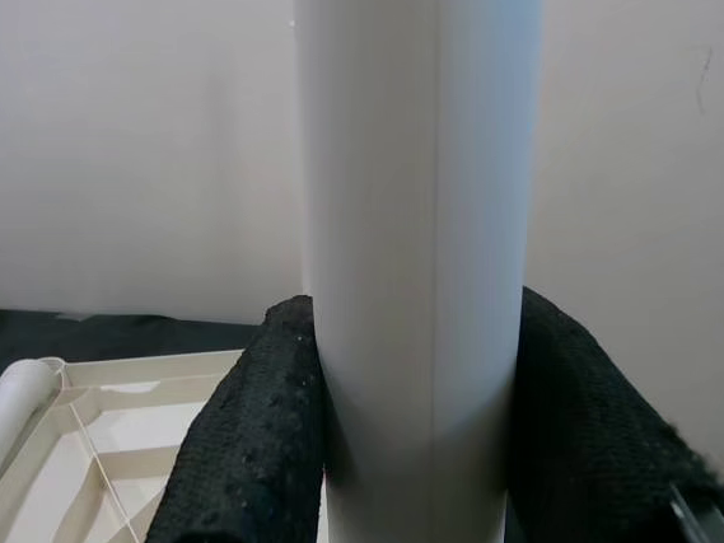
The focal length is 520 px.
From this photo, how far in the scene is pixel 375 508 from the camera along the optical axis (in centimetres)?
7.6

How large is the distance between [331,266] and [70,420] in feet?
1.985

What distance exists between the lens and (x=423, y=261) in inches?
2.44

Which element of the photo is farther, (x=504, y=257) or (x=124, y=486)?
(x=124, y=486)

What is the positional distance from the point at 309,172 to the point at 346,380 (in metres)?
0.028

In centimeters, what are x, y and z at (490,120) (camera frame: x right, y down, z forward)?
(1.5, -1.7, 5.9)

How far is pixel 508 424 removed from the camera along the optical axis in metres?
0.074

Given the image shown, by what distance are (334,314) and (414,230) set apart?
0.017 m

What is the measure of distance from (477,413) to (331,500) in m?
0.029

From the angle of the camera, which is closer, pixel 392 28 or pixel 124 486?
pixel 392 28

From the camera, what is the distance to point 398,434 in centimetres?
7.0

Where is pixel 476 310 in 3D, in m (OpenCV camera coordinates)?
(0.014, 0.005, 0.065)

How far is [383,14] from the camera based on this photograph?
0.182 ft

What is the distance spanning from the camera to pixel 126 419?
58.1 centimetres

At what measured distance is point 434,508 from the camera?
7.4 centimetres

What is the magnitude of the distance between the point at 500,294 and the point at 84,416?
62.2 cm

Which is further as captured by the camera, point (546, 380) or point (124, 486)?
point (124, 486)

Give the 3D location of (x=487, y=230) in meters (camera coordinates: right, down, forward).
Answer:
(0.015, -0.005, 0.063)

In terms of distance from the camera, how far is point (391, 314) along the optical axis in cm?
6.4

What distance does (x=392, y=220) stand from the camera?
0.061m
